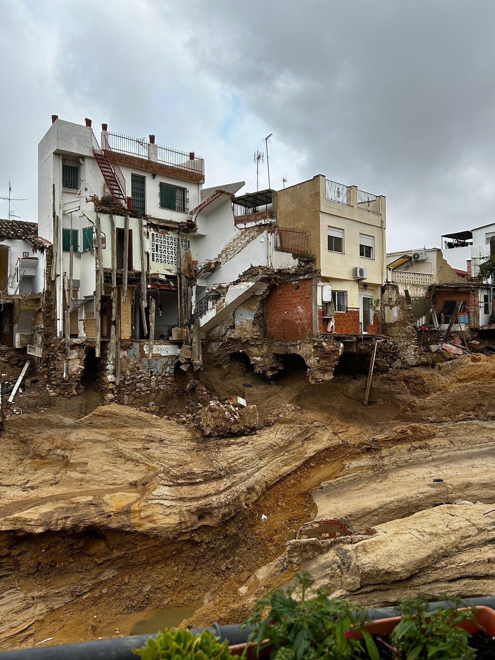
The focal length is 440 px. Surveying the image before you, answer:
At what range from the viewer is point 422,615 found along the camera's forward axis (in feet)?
9.85

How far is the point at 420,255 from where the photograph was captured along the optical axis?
29.0 meters

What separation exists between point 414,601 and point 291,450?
1060 cm

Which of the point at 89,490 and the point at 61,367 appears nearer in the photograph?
the point at 89,490

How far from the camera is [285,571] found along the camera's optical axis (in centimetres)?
837

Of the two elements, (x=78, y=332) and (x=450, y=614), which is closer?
(x=450, y=614)

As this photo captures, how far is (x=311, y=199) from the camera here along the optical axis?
20.0 metres

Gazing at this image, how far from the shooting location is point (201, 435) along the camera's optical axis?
14516 millimetres

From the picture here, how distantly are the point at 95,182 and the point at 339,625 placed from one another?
67.4ft

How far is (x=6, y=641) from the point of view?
25.9 feet

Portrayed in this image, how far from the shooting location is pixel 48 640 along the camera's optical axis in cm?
799

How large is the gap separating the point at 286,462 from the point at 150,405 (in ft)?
26.3

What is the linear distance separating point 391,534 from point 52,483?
8.05m

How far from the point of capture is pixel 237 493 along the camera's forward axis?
1106cm

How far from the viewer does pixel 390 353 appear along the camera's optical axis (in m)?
22.3

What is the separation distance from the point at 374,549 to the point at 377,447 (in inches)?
261

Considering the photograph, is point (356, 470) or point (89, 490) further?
point (356, 470)

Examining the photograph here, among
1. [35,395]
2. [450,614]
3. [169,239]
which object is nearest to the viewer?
[450,614]

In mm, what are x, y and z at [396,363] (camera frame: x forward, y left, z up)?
(22344, -7581, -1677)

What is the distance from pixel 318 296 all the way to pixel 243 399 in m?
5.68

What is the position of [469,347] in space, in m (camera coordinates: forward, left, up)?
(25.70, -12.95, -1.01)

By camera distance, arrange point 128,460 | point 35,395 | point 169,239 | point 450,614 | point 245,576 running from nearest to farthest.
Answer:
1. point 450,614
2. point 245,576
3. point 128,460
4. point 35,395
5. point 169,239

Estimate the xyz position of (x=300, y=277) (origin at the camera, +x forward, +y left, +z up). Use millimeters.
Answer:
(19016, -2276, 2248)
